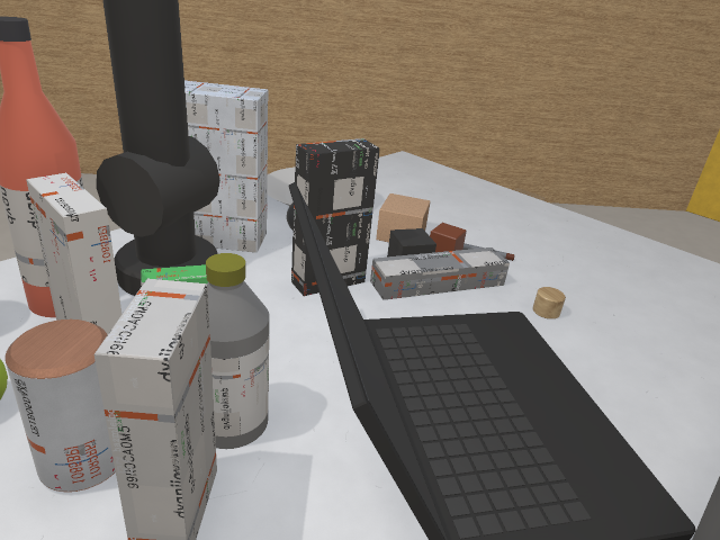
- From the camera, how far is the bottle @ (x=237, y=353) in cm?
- 43.6cm.
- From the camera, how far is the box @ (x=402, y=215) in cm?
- 82.9cm.
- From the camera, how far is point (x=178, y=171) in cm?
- 61.9cm.
